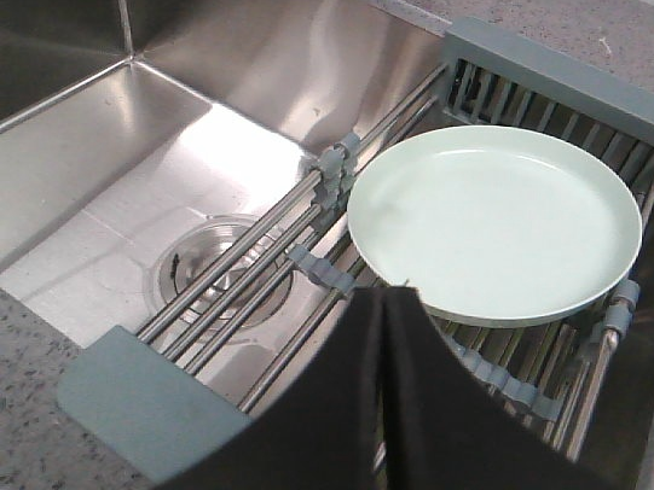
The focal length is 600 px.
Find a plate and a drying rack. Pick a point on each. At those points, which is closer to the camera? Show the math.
Plate: pixel (511, 227), depth ~ 37.4 cm
Drying rack: pixel (498, 79), depth ~ 44.8 cm
Depths: 37.4 < 44.8
Closer: plate
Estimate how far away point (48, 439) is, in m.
0.22
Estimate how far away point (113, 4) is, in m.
0.62
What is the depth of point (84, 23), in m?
0.60
